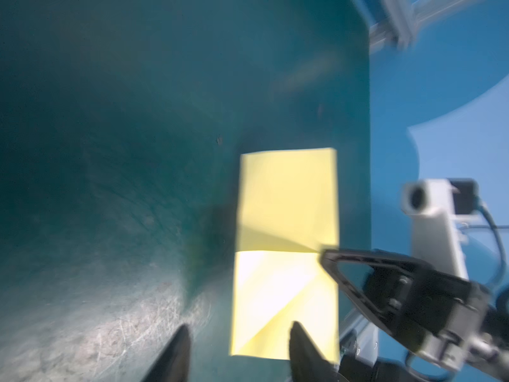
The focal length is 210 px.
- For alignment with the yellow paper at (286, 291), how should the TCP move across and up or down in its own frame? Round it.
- 5 cm to the right / 7 cm down
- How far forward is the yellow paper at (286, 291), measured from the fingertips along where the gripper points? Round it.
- Around 8 cm
